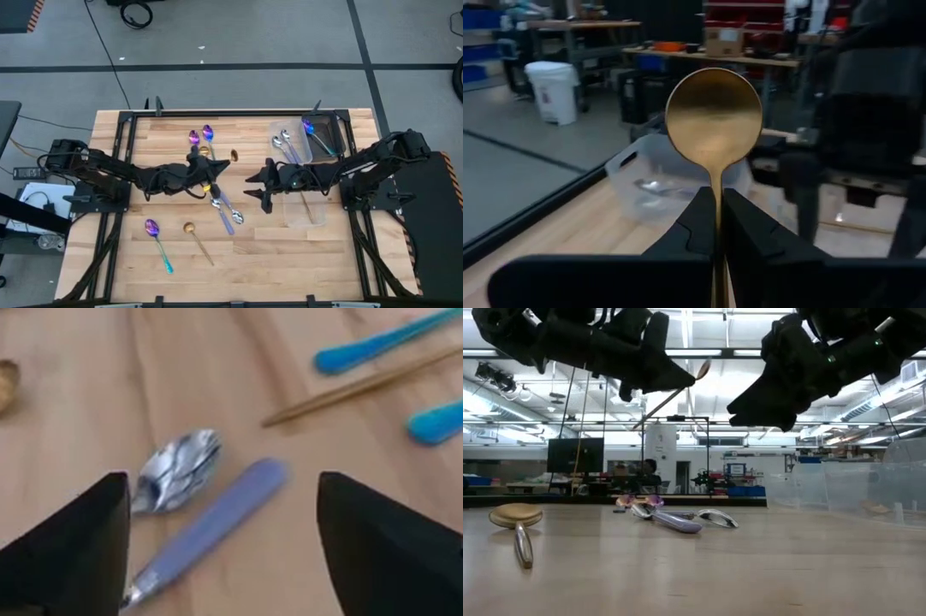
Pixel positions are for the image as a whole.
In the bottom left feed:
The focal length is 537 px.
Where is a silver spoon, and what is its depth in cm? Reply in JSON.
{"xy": [177, 466], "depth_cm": 26.4}
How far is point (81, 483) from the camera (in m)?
0.289
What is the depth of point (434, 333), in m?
0.330
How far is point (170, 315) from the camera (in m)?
0.385
